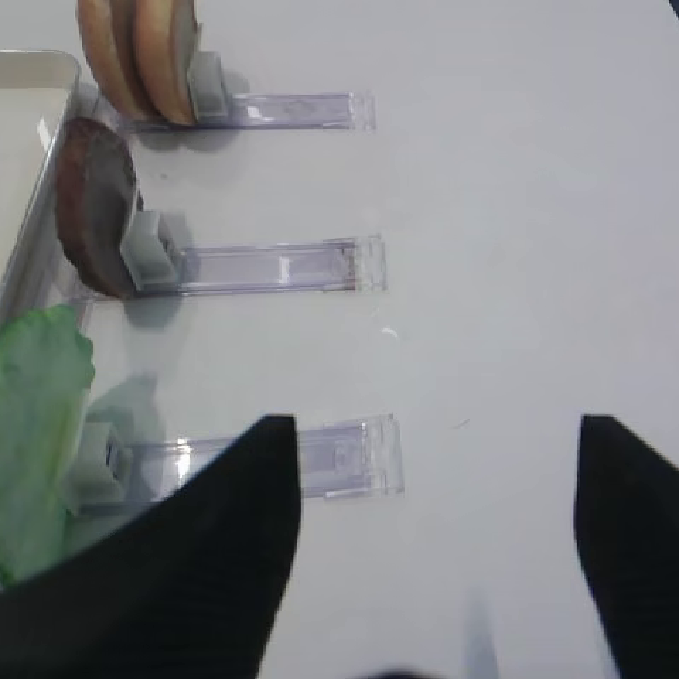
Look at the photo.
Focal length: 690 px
To reach the leaf @ <33, 425>, the hand has to go left.
The axial distance from the jaws to the leaf @ <33, 425> is thirteen centimetres.
